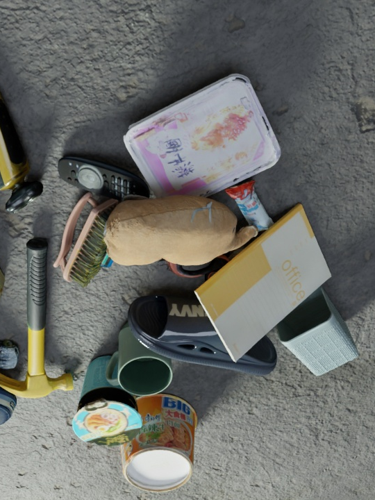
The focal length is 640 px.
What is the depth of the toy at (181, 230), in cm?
84.0
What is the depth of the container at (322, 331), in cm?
100.3
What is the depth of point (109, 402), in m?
0.997
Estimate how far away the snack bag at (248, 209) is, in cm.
91.0
